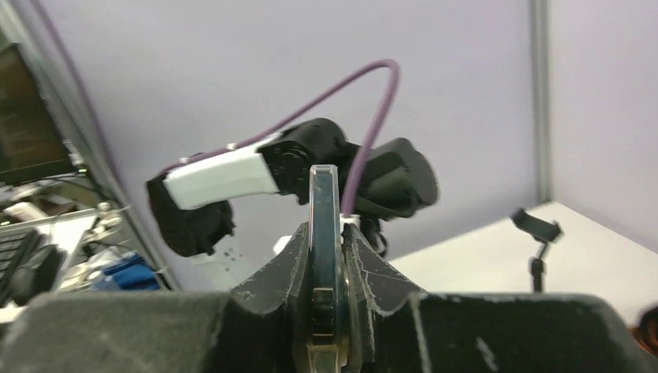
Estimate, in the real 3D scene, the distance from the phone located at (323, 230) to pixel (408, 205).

21.0 cm

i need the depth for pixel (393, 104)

81.5 cm

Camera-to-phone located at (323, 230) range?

12.2 cm

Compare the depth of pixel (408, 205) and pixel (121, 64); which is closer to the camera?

Pixel (408, 205)

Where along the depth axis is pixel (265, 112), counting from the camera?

77.4 cm

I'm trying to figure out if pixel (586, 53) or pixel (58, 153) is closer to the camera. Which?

Pixel (58, 153)

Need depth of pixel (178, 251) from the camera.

49.8 cm

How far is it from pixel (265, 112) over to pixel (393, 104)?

29.4 cm

